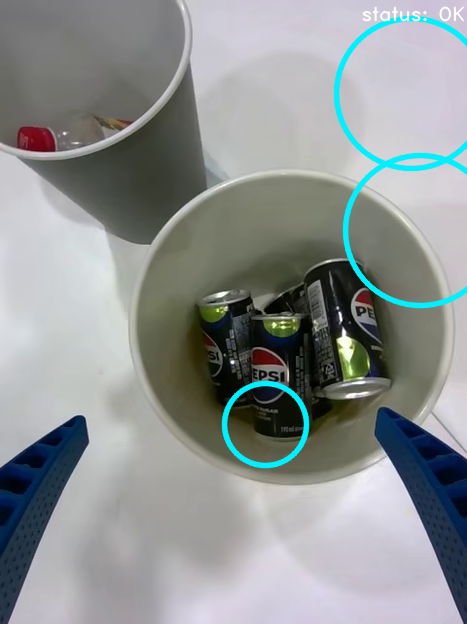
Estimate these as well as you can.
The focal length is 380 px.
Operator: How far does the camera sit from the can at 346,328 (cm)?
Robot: 28.9
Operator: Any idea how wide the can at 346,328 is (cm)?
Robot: 5.0
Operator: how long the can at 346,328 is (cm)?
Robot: 11.3
